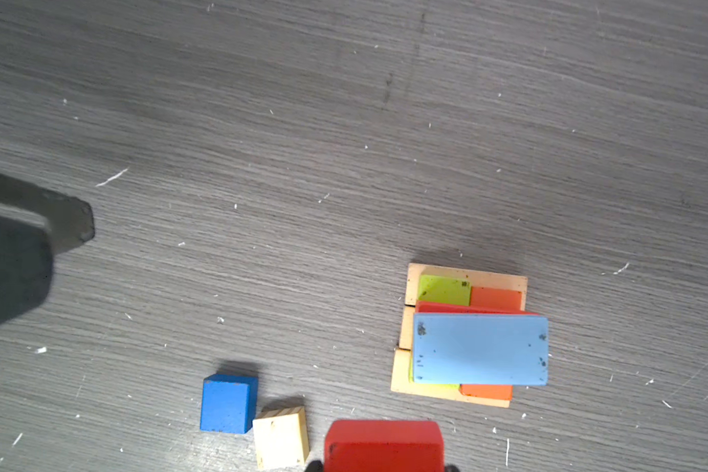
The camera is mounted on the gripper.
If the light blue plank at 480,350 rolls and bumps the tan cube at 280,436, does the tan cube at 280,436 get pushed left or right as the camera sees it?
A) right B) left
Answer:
B)
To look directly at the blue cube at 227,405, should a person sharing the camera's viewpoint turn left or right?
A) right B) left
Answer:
B)
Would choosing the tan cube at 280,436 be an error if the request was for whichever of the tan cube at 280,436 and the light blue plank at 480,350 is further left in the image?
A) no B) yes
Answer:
A)
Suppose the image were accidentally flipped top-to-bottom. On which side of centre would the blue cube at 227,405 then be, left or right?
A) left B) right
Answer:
A)
